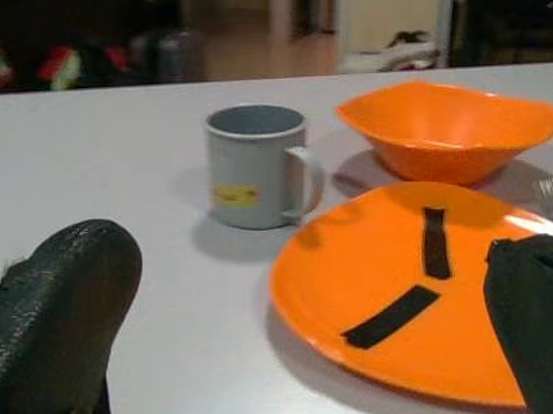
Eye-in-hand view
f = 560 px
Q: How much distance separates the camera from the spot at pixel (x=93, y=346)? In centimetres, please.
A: The camera is 8 cm from the spot at pixel (x=93, y=346).
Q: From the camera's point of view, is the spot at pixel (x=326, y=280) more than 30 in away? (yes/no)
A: no
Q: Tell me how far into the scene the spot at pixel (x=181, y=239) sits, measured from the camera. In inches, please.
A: It's roughly 17 in from the lens.
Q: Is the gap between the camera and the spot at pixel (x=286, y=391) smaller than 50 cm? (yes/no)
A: yes
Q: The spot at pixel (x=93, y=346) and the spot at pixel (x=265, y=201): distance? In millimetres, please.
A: Looks like 366 mm.
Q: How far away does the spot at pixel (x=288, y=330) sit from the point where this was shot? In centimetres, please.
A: Estimated at 34 cm.
